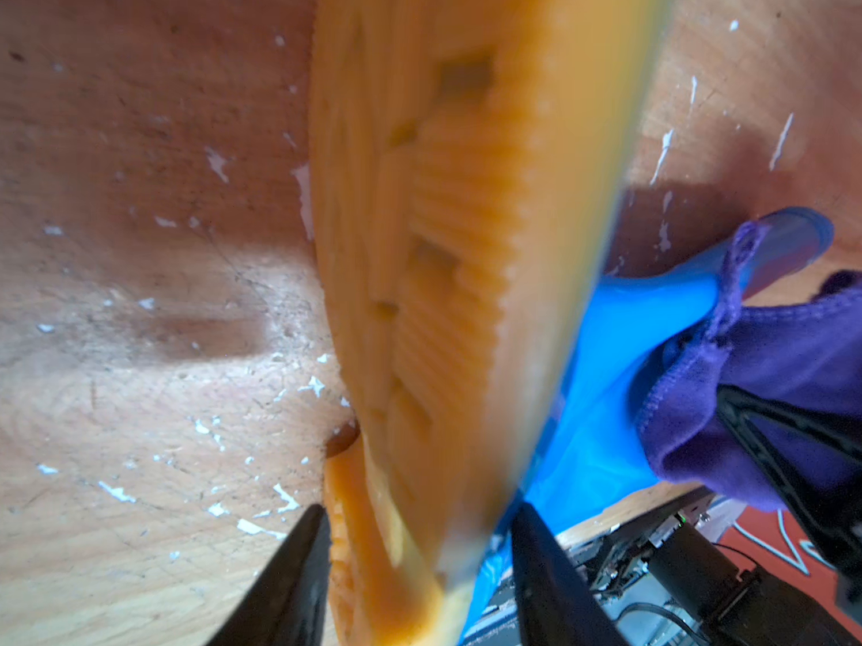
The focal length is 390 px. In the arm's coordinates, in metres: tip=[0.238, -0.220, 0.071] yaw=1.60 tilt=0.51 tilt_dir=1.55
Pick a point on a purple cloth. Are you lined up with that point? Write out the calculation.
Purple cloth: pixel (814, 356)
Spot straight below the gripper: (339, 388)
Gap right in the picture ≈ 0.196 m
Gap up in the picture ≈ -0.013 m (as if seen from straight overhead; perspective puts the point's pixel above the landing spot)
Picture right, in the arm's axes = (cos(yaw), sin(yaw)) = (cos(1.60), sin(1.60)) = (-0.029, 1.000)
Picture up, in the arm's axes = (-sin(yaw), cos(yaw)) = (-1.000, -0.029)
Move = gap right × picture right + gap up × picture up = 0.196 × (-0.029, 1.000) + (-0.013) × (-1.000, -0.029) = (0.007, 0.196) m
Target = tip + move = (0.238, -0.220) + (0.007, 0.196) = (0.245, -0.024) m
Distance to move = √(0.007² + 0.196²) = 0.196 m
Lined up (within 0.02 m)? 0.196 ≥ 0.02, so no
